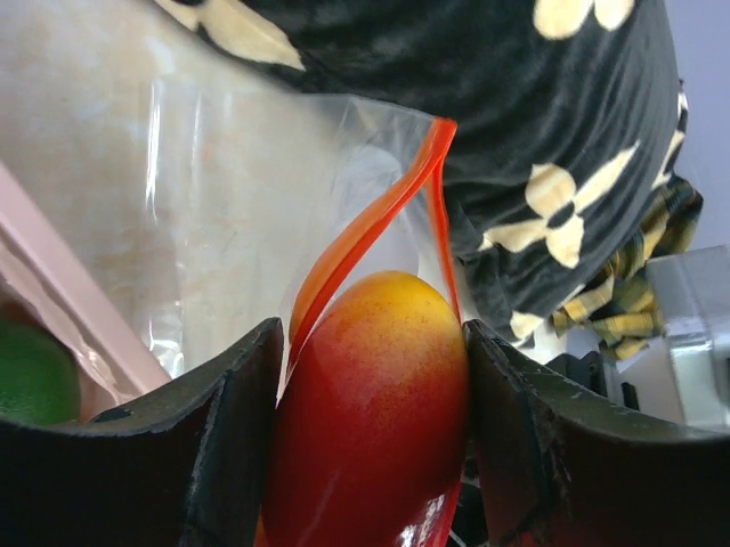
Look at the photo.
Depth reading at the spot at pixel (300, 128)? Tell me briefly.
15.0 inches, roughly.
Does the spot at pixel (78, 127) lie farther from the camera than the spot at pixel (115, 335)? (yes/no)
Yes.
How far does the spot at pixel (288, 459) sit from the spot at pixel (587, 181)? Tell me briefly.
Best guess: 15.0 inches.
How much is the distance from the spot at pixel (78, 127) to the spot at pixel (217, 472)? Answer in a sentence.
The distance is about 10.8 inches.
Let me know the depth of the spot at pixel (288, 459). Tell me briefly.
Depth: 4.4 inches.
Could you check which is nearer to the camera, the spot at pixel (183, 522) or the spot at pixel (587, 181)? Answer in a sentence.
It's the spot at pixel (183, 522).
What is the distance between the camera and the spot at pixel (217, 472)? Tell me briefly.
Roughly 3.4 inches from the viewpoint.
